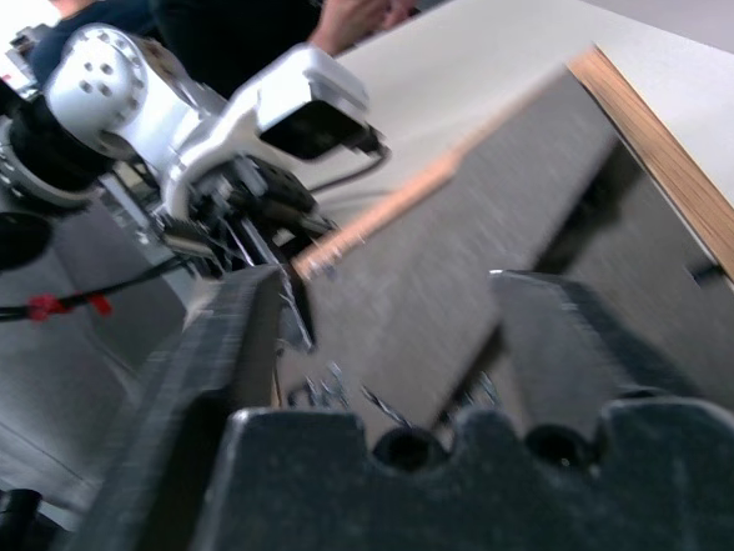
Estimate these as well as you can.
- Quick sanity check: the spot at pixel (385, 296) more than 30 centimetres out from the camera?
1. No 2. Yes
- 1
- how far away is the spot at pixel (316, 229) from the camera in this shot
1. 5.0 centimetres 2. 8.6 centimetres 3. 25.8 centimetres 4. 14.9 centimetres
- 3
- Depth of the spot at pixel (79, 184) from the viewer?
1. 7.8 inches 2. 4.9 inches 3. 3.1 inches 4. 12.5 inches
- 4
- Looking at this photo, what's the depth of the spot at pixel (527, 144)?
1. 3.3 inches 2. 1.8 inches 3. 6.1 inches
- 3
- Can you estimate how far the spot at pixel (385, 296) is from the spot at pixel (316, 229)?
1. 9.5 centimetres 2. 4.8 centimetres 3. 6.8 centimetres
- 1
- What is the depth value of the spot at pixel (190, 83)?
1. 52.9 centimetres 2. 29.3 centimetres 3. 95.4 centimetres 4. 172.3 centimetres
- 2
